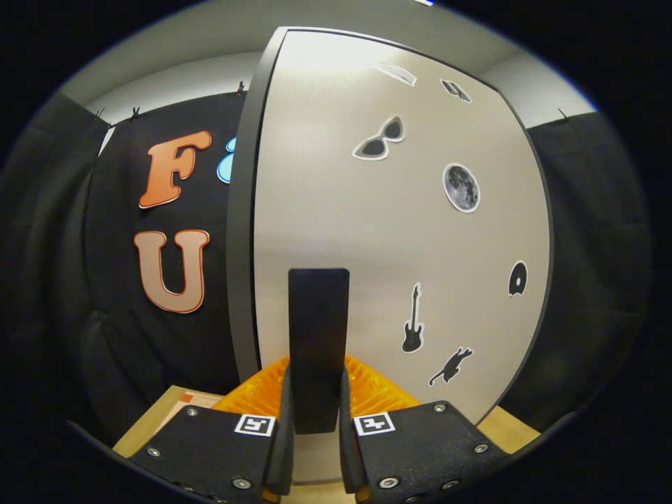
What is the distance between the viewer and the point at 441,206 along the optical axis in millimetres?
178

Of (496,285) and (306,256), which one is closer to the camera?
(306,256)

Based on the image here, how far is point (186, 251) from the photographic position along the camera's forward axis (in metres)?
0.579

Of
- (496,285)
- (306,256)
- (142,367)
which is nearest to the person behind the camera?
(306,256)

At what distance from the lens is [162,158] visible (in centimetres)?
57.8

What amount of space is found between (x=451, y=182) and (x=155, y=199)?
2.668ft

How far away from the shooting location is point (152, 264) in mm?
567

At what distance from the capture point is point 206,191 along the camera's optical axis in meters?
0.595

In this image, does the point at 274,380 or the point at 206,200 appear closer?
the point at 274,380

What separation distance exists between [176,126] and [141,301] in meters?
0.770

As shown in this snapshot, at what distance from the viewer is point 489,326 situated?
19.9 centimetres

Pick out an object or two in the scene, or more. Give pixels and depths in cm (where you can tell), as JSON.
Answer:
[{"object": "wooden tabletop", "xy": [153, 427]}, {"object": "dark upright door handle", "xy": [318, 336], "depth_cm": 11.9}, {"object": "pale shoe cabinet door", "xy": [349, 231], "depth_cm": 16.3}]

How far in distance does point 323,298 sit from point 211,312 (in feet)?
2.013

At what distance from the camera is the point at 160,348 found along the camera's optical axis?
561mm

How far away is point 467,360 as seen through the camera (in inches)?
7.69

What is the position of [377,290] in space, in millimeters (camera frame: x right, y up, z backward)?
(32, -33, -168)

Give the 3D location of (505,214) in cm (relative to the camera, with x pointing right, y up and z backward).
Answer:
(18.4, 4.8, -19.6)

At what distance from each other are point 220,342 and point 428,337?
63.6 centimetres
